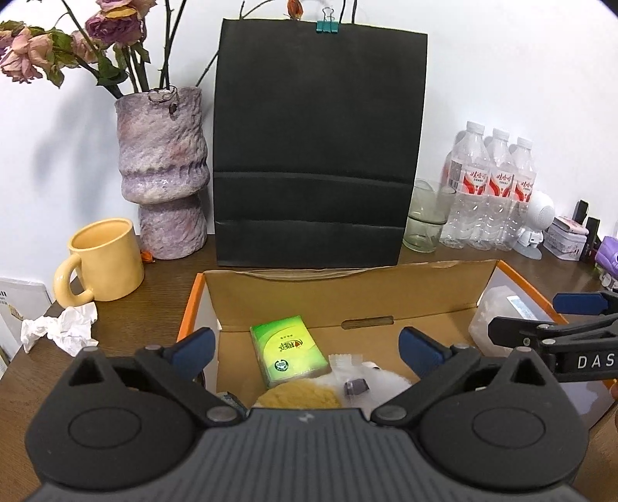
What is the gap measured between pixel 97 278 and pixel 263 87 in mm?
297

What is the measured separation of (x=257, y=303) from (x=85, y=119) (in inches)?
18.80

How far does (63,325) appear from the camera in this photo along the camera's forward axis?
0.736ft

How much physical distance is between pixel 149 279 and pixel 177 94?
0.784ft

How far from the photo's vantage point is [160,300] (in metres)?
0.310

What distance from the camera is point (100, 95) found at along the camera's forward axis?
0.348 meters

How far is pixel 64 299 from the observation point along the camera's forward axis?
23.3 cm

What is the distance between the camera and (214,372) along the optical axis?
8.78 inches

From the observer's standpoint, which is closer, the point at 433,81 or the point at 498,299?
the point at 498,299

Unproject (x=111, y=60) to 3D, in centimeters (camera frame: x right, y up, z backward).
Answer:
(-26.7, 27.0, -25.3)

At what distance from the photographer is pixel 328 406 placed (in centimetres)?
15.1

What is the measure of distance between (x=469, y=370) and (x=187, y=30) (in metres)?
0.514

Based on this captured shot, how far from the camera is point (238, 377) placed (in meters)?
0.228

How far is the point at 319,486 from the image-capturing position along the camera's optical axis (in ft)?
0.126

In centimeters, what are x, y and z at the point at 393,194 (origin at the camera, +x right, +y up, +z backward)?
(10.9, 8.2, -35.0)

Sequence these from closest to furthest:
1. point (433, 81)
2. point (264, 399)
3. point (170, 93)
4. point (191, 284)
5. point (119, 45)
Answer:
point (264, 399) < point (119, 45) < point (170, 93) < point (191, 284) < point (433, 81)

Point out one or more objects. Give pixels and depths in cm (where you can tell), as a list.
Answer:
- black paper bag (317, 151): 32.6 cm
- yellow mug (102, 261): 27.1 cm
- crumpled white tissue (62, 328)
- green tissue pack (291, 350): 23.3 cm
- open cardboard box (348, 297): 27.5 cm

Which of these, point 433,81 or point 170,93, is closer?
point 170,93
